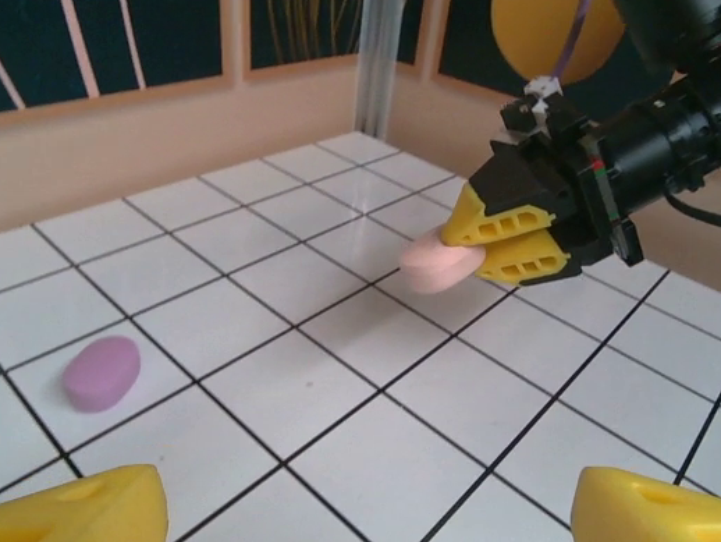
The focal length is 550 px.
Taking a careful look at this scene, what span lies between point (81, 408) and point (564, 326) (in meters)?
0.413

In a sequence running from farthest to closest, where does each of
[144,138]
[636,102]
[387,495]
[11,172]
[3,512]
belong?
[144,138] → [11,172] → [387,495] → [636,102] → [3,512]

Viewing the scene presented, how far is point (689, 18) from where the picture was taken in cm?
29.8

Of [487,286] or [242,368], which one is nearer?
[242,368]

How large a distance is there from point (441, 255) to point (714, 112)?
0.541ft

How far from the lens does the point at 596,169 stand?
0.961 ft

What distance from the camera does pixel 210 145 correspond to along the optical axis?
71.6 cm

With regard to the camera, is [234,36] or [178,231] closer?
[178,231]

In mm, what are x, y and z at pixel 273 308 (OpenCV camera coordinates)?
(-78, 34, 496)

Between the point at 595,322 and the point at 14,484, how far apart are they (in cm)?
48.8

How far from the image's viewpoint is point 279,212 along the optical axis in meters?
0.643

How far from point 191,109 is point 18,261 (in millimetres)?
270

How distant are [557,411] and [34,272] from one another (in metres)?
0.473

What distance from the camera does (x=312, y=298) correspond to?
51.4 cm

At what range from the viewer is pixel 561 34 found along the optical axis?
2.256 feet

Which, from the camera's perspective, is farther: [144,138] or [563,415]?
[144,138]

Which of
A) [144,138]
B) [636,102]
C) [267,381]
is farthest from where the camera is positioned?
[144,138]

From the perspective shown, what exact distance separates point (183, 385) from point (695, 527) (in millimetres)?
388

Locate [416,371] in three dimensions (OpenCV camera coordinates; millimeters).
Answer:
(46, 82, 447)

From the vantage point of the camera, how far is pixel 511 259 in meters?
0.343

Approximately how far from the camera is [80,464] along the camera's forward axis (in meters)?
0.344

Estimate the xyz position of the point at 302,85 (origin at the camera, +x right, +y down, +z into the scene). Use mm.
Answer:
(-82, -263, 793)

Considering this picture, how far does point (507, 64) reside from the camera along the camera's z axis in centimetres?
74.6
